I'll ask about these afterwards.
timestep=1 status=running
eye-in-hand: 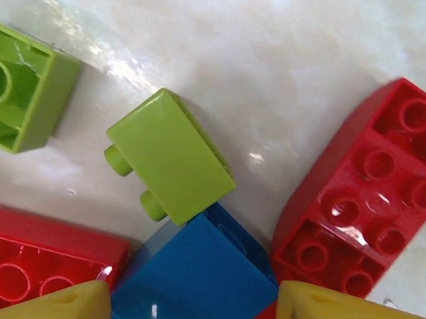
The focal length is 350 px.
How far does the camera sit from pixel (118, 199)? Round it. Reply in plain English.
The photo places pixel (118, 199) at a depth of 12 cm.
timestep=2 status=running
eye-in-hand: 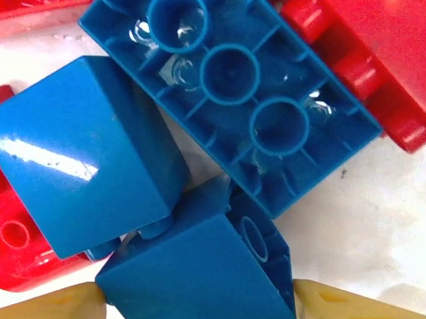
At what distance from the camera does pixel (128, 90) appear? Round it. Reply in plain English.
Pixel (128, 90) appears at a camera distance of 8 cm.
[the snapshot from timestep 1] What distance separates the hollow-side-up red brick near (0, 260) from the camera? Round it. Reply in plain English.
The z-distance from the camera to the hollow-side-up red brick near (0, 260) is 11 cm.
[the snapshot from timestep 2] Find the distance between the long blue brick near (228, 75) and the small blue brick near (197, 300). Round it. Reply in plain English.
The segment joining the long blue brick near (228, 75) and the small blue brick near (197, 300) has a length of 5 cm.
